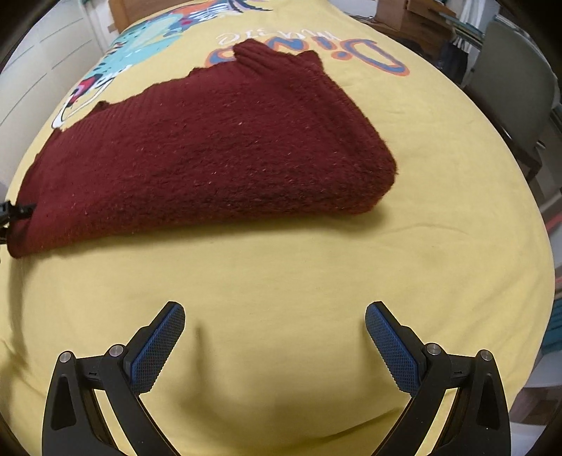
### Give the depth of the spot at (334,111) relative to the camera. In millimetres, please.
140

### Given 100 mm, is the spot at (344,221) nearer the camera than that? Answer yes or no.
no

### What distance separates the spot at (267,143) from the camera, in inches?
5.6

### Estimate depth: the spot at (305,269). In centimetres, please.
13.5

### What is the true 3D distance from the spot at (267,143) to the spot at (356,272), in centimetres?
10.7

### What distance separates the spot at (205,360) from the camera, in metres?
0.115

